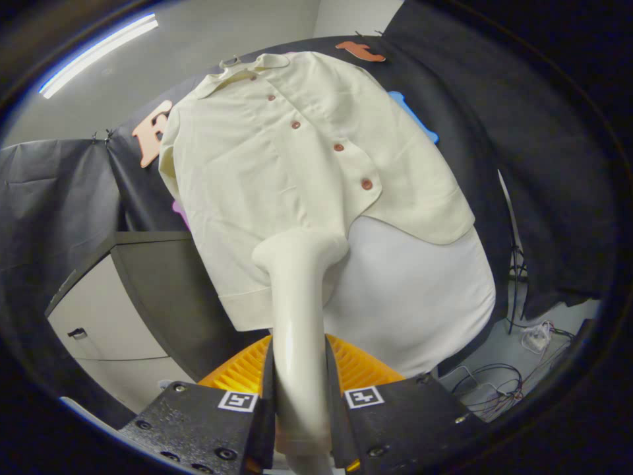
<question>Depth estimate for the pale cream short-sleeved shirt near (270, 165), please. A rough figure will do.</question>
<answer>29cm</answer>
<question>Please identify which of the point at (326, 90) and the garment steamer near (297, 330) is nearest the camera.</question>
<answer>The garment steamer near (297, 330)</answer>
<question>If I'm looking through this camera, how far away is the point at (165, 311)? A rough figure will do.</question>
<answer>19cm</answer>
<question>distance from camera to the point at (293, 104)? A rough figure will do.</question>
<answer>30cm</answer>
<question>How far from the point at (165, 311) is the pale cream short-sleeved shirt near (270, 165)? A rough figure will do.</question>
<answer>26cm</answer>
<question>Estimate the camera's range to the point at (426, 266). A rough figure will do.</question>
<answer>25cm</answer>
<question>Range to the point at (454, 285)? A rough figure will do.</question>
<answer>25cm</answer>
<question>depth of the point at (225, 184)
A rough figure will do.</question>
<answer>29cm</answer>
